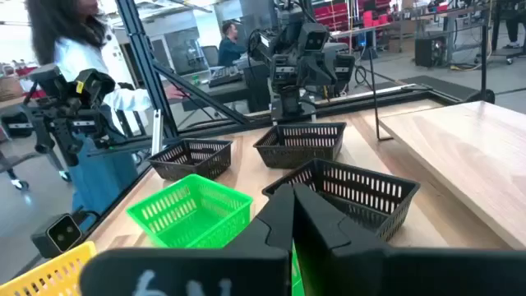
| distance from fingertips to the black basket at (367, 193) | 27.1 centimeters |
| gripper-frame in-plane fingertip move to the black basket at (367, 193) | right: 12.1 centimeters; down: 12.0 centimeters |
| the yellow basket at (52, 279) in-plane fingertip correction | left: 23.8 centimeters; down: 17.2 centimeters |
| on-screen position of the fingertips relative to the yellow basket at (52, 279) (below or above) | above |
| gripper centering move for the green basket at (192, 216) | left: 13.2 centimeters; down: 20.0 centimeters |
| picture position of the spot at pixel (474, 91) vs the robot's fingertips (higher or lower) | higher |
